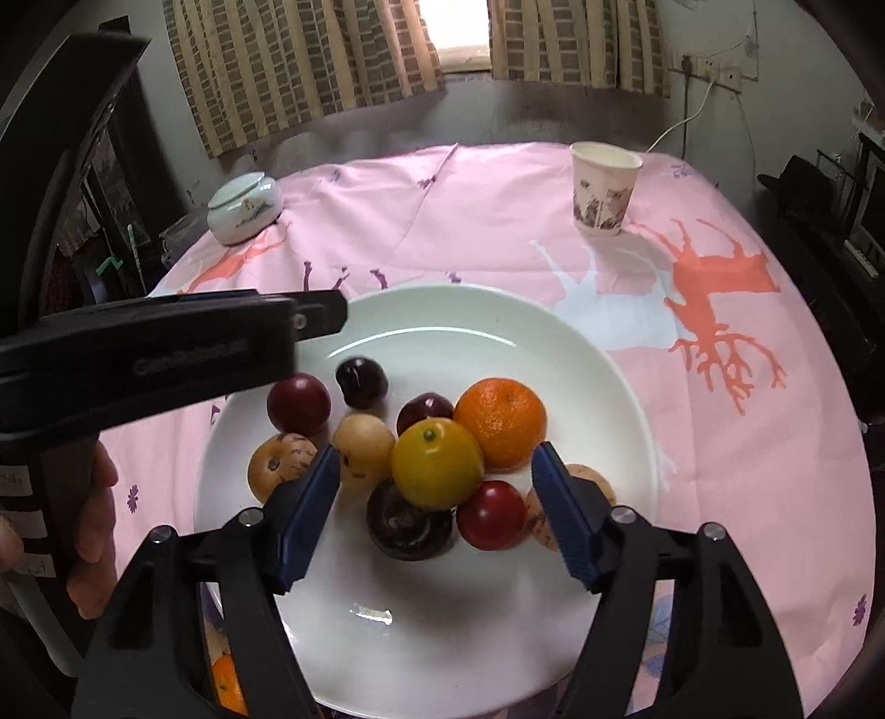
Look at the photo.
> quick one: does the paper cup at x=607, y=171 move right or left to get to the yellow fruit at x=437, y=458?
left
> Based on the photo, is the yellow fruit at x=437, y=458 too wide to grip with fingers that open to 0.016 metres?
yes
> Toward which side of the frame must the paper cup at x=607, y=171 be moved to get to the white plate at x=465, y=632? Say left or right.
left
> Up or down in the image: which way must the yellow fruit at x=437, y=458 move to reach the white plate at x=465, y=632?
down
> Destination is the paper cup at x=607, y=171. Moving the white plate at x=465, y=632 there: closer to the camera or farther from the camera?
farther
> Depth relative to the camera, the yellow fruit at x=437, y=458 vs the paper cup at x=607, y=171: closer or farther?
closer
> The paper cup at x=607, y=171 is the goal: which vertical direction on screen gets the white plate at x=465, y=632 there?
up
